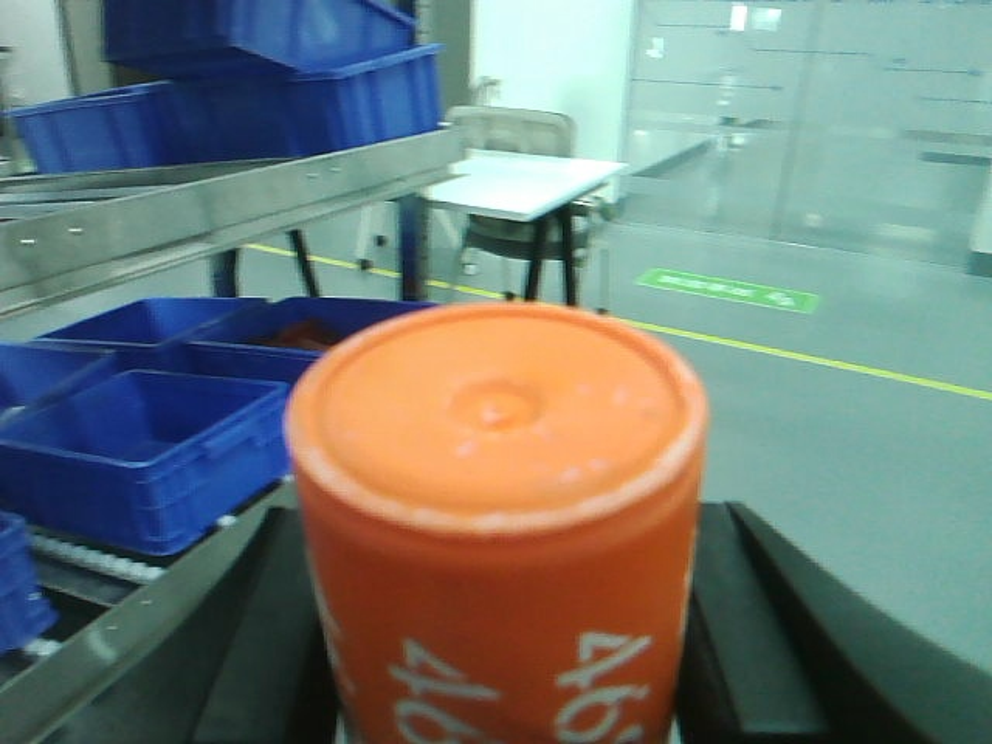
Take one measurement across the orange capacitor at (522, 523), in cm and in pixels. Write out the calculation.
Physical span ~ 4.0 cm
Opposite edges: (303, 523), (696, 523)
Span in the image = 696 - 303 = 393 px
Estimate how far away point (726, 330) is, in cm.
401.9
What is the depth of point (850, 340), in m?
3.90
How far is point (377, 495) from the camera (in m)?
0.07
